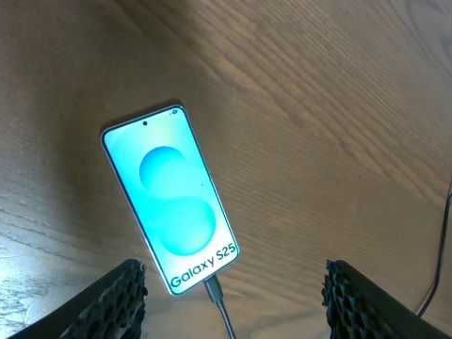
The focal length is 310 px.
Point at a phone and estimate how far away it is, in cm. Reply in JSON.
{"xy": [150, 144], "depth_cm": 23.6}
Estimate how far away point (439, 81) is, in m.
0.47
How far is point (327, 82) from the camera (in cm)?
34.4
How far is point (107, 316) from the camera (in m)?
0.07
